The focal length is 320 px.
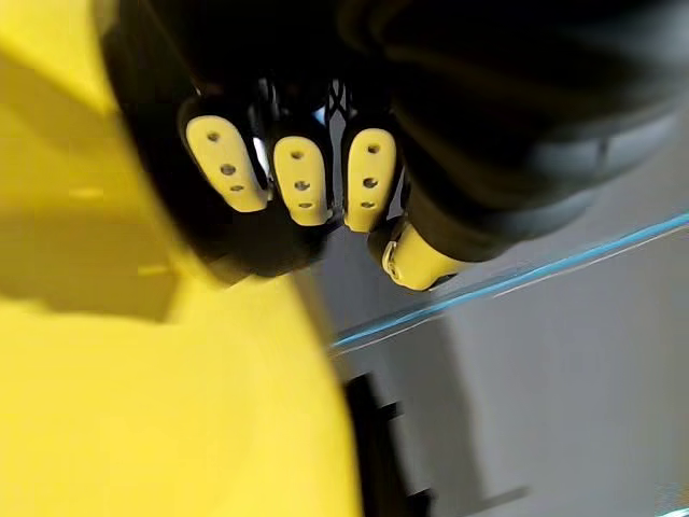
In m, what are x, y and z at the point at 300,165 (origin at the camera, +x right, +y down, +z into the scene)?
(-0.015, -0.029, 0.093)

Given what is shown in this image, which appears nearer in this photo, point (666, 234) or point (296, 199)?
point (296, 199)

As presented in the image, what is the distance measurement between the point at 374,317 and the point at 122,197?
2.365 ft

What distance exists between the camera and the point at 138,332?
4.37 inches

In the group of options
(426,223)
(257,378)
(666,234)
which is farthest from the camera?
(666,234)

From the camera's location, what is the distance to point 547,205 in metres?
0.07

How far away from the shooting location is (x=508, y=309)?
78.5 cm

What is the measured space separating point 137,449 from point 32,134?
0.11 metres

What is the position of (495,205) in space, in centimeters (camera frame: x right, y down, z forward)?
(3.1, -1.4, 7.0)

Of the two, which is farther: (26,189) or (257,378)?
(257,378)

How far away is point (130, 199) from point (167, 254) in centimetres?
2.5

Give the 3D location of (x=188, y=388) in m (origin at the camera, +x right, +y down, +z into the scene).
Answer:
(-0.058, 0.043, 0.115)

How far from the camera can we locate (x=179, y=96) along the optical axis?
0.413ft

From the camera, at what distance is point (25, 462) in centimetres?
7.7

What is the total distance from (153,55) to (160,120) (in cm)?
2.3

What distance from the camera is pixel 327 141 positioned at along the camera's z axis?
0.09 metres

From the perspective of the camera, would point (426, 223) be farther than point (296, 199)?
No

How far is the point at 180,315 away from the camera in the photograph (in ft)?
0.40

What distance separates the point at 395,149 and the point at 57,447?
0.12 metres

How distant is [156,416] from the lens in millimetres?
101

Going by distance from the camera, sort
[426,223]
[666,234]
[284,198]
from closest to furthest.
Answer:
[426,223], [284,198], [666,234]

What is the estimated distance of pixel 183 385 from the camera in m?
0.11
